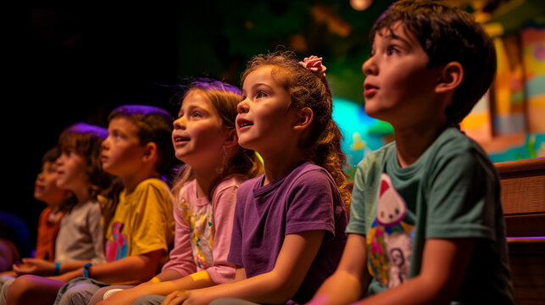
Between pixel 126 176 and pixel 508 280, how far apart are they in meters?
1.89

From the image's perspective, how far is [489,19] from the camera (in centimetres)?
448

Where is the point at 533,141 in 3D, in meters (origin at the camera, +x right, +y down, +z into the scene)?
(2.10, -0.09, 4.16)

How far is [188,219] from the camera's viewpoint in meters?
2.10

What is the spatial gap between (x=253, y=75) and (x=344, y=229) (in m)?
0.58

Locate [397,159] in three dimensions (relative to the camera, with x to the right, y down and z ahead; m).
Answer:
(0.28, 0.02, 1.18)

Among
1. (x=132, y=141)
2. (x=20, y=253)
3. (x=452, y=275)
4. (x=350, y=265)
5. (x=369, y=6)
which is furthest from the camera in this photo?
(x=369, y=6)

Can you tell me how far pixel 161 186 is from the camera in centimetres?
235

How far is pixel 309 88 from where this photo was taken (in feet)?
5.63

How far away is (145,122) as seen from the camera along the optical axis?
254 cm

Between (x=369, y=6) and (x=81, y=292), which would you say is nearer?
(x=81, y=292)

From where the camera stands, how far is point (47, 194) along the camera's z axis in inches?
128

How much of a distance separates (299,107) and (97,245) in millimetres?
1490

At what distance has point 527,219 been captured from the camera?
5.21 ft

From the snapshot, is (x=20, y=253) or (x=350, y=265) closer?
(x=350, y=265)

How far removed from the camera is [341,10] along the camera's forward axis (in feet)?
17.3

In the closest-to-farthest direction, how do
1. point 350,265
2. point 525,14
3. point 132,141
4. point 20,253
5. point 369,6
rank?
1. point 350,265
2. point 132,141
3. point 20,253
4. point 525,14
5. point 369,6

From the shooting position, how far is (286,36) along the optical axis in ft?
18.0

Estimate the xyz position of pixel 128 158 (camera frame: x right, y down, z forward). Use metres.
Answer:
(-0.68, 0.03, 2.45)

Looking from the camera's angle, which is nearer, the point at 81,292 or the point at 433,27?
the point at 433,27

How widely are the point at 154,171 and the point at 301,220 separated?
1.32 metres

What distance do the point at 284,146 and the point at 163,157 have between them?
109 centimetres

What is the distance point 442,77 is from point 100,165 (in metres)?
2.20
